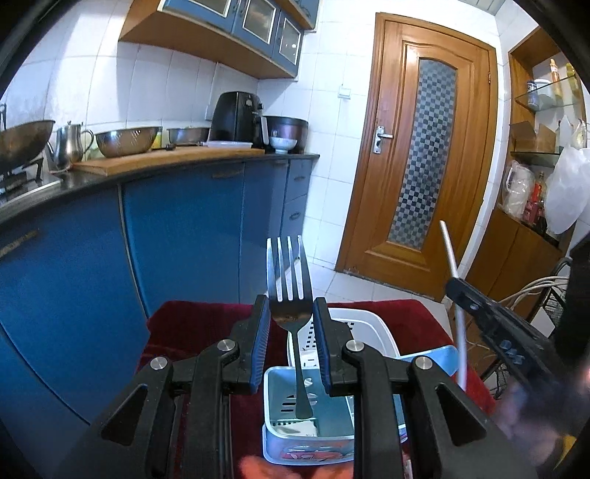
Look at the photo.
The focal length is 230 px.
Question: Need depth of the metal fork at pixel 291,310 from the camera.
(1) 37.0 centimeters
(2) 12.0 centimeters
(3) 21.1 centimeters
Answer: 2

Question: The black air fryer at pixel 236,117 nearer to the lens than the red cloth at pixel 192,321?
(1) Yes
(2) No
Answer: 2

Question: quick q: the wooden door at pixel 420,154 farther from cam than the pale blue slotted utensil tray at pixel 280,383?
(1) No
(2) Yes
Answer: 2

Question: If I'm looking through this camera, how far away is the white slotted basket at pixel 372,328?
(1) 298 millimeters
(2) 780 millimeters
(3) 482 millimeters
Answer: 1

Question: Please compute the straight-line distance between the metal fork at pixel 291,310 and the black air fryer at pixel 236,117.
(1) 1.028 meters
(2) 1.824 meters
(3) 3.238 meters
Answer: 1

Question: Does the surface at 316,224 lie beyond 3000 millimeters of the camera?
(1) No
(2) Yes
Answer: 1

